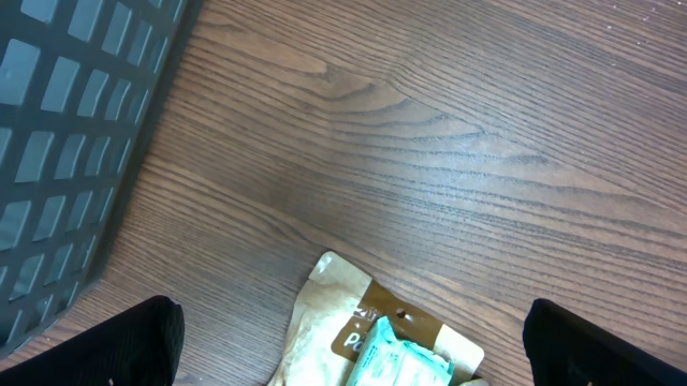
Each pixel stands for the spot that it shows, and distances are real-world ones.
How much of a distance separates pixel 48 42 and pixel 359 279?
23.1cm

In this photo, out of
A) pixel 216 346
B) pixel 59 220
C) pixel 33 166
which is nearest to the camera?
pixel 33 166

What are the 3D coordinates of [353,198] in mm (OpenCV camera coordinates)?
(7, 4, 279)

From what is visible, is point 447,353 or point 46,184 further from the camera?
point 447,353

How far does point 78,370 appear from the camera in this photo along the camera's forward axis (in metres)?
0.066

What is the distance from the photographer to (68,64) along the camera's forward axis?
0.527ft

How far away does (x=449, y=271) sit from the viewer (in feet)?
0.921

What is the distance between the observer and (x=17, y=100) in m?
0.143

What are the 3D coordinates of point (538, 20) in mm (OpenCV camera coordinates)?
(148, -133, 265)

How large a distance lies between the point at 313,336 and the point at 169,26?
24.0 centimetres

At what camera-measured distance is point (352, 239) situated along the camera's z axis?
281 millimetres

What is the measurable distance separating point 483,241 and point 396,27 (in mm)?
182

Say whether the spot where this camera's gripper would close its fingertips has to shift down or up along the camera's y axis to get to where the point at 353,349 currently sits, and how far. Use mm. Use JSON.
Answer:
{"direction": "down", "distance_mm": 84}

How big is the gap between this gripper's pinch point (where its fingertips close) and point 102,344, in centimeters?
5.5

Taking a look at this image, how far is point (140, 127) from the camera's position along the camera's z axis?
0.243 m

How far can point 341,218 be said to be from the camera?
11.04 inches

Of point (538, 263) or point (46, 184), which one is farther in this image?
point (538, 263)

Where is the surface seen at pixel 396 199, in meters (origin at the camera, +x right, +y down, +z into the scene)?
(0.041, 0.005, 0.278)

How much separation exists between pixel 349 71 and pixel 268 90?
0.214ft

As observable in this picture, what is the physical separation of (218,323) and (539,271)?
0.266 m

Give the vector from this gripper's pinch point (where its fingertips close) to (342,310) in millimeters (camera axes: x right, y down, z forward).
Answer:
(-1, 55, 170)

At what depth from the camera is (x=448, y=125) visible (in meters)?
0.273

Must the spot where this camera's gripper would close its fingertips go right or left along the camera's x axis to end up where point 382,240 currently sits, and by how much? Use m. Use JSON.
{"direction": "right", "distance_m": 0.031}

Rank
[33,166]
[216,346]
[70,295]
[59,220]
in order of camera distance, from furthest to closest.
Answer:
[216,346], [70,295], [59,220], [33,166]

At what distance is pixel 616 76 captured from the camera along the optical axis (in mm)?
266

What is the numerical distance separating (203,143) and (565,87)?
288mm

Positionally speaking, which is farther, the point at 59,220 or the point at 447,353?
the point at 447,353
